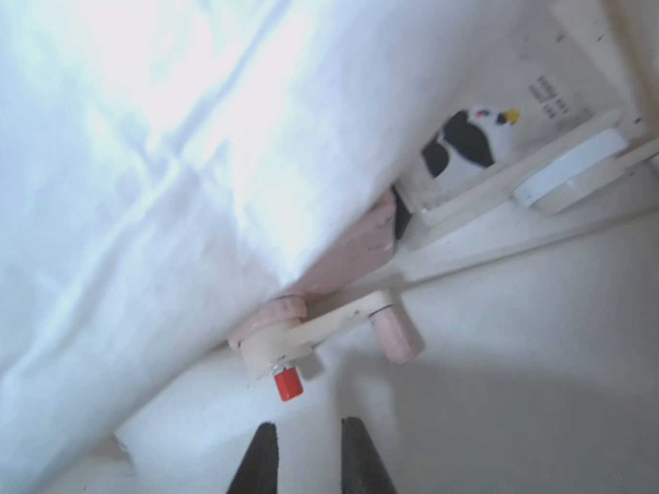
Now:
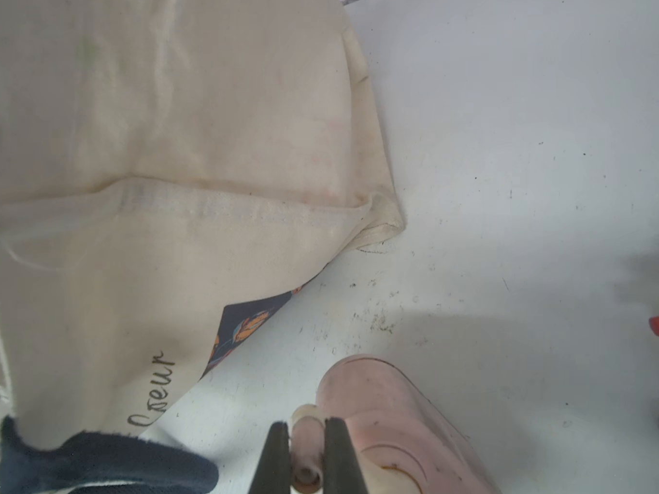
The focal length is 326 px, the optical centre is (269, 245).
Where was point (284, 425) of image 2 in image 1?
moved
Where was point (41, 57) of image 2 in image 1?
moved
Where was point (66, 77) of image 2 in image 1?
moved
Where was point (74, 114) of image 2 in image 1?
moved
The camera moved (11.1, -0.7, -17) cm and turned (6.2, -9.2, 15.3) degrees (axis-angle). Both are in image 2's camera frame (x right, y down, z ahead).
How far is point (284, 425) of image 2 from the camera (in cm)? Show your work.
Match in image 1: it moved, so can't triangulate
Estimated depth ~ 9.1 cm
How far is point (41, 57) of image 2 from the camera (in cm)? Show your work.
Match in image 1: it moved, so can't triangulate
Estimated depth ~ 7.1 cm
